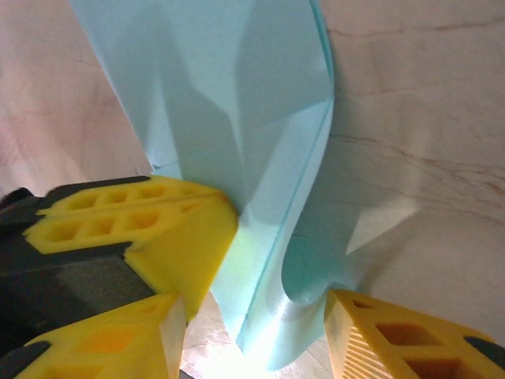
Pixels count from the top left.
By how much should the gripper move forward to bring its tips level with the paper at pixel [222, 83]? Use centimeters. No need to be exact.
About 3cm.
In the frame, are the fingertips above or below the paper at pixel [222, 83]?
Below.
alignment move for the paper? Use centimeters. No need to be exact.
Left by 1cm, up by 6cm.
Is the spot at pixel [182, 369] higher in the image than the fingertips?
No.
